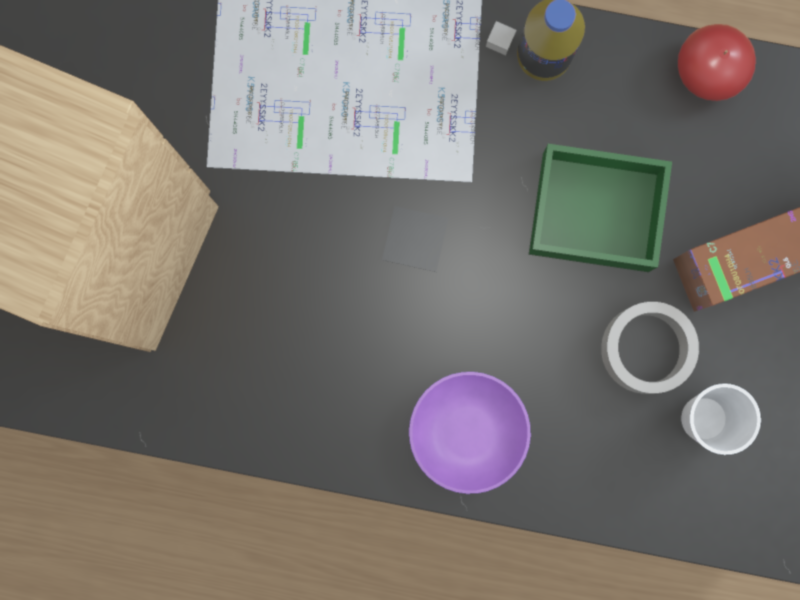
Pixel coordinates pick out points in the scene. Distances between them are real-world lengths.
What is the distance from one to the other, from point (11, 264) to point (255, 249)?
0.506 metres

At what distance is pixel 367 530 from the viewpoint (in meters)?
2.370

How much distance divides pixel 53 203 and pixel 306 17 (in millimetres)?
582

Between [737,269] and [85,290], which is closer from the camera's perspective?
[85,290]

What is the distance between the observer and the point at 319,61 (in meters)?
1.608

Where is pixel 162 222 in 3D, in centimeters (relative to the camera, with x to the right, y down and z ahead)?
(-22.4, -7.3, 134.9)

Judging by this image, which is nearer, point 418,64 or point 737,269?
point 737,269

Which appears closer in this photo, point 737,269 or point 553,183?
point 737,269

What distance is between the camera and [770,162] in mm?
1599

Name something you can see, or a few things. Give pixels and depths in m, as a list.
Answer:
- cup (722, 419): 1.573 m
- bottle (550, 39): 1.476 m

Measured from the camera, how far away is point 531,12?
149.5cm

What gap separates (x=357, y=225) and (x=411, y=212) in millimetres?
62

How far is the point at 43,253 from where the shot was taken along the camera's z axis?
3.631ft

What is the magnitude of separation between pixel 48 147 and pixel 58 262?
0.091 metres

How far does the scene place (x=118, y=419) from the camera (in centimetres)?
157.7

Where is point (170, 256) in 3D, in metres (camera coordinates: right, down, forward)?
(-0.233, -0.044, 1.451)

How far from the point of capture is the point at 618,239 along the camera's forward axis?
1589 millimetres

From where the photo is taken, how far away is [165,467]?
2.378 m
